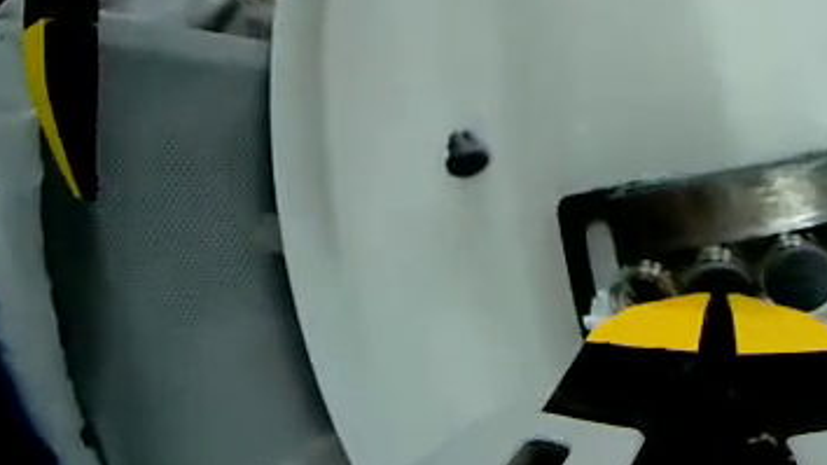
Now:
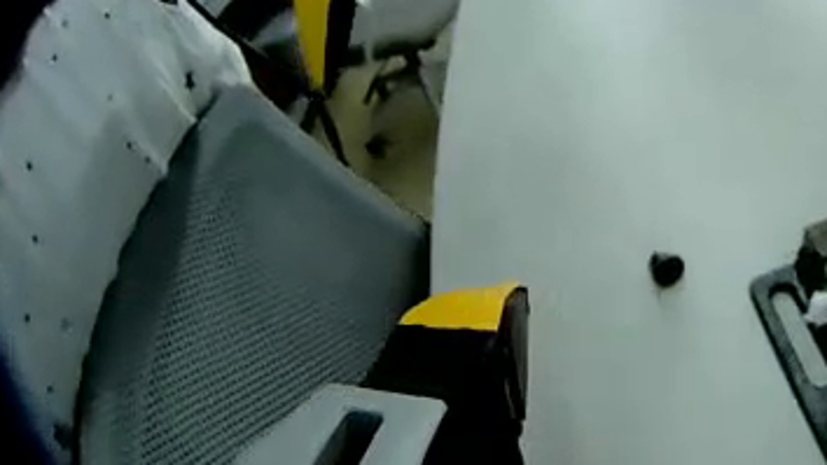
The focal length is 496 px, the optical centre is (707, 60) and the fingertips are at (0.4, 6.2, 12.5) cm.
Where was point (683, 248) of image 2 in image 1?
[493, 140]
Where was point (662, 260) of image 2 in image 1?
[462, 152]
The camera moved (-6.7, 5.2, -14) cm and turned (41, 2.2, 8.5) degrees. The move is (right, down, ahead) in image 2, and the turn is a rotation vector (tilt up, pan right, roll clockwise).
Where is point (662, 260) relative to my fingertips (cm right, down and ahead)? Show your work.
Same point in image 1: (462, 152)
Lens distortion: significant, but it mostly cancels in the depth
Without the rotation = (462, 152) rotated by (-41, -2.2, -8.5) degrees = (334, 777)
Disparity in y = 777 − 260 = 517 px
Pixels from centre = 777 − 60 = 717 px
Depth = (focal length × move down − pixels from centre × move ahead) / disparity = (496 × 5.2 − 717 × (-14)) / 517 = (2579.2 − (-10038)) / 517 = 12617.2 / 517 = 24.4 cm
Right of the camera ≈ -2.4 cm
Down from the camera ≈ 10.4 cm
From the fingertips = (right, down, depth) − fingertips = (-2.4, 10.4, 24.4) − (0.4, 6.2, 12.5) = (-2.8, 4.2, 11.9) cm
Between the fingers? no
